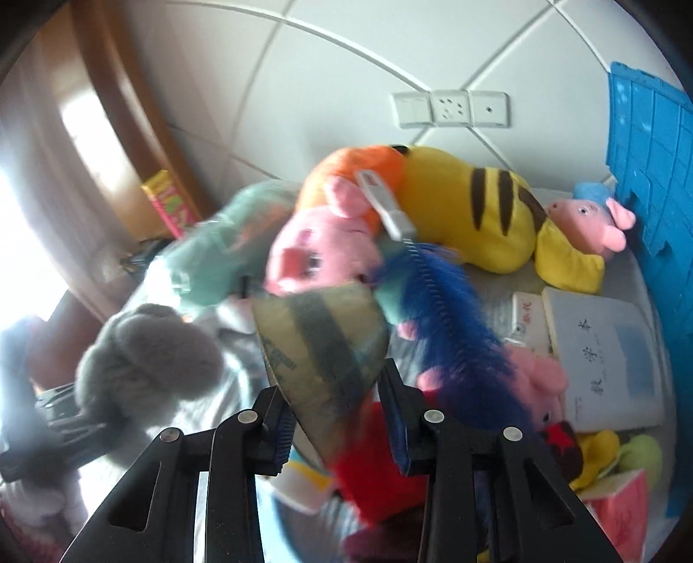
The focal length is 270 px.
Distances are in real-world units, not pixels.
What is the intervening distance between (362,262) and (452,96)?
1.645 ft

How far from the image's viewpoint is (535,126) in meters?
0.39

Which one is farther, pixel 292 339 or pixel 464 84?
pixel 464 84

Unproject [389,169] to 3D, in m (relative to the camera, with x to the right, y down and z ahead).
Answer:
(0.050, -0.132, 0.255)

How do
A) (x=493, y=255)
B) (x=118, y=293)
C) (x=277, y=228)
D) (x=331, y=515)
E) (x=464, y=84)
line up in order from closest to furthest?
(x=331, y=515)
(x=493, y=255)
(x=277, y=228)
(x=464, y=84)
(x=118, y=293)

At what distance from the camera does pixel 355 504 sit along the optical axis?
133 mm

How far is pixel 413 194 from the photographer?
0.917 ft

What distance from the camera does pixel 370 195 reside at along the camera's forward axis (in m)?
0.23

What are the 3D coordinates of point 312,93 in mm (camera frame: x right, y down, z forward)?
(-68, -473, 489)

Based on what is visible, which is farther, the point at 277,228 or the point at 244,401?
the point at 277,228

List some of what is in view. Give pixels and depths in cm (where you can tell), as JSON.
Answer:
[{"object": "yellow striped plush", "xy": [477, 217], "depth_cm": 25.6}, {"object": "blue crate", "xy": [650, 152]}, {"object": "blue bristle brush", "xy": [451, 312], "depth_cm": 16.4}, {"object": "brownish tape roll", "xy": [321, 342]}]

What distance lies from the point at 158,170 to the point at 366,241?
30.67 inches

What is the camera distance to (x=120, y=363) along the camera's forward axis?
0.14 metres

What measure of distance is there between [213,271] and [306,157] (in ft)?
1.59

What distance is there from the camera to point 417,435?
0.07 metres

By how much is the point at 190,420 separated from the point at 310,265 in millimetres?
268

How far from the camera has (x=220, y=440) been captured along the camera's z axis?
6.2 cm

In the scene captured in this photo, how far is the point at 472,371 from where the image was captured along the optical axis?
0.14 m
